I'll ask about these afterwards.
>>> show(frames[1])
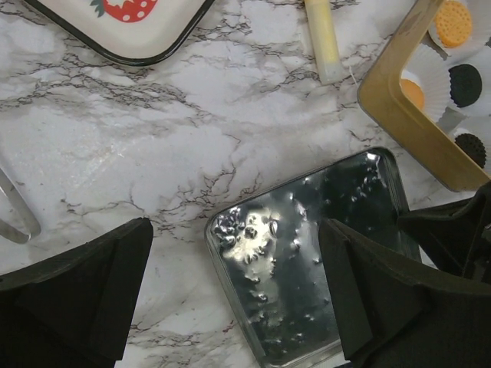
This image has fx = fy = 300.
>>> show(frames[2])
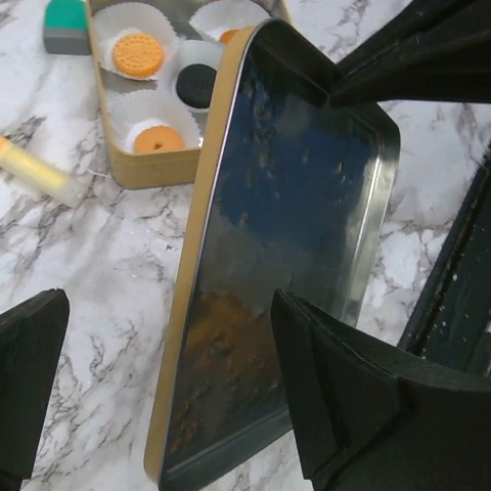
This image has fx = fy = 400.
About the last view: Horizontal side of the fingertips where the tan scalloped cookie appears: left
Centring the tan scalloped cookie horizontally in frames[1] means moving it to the left.
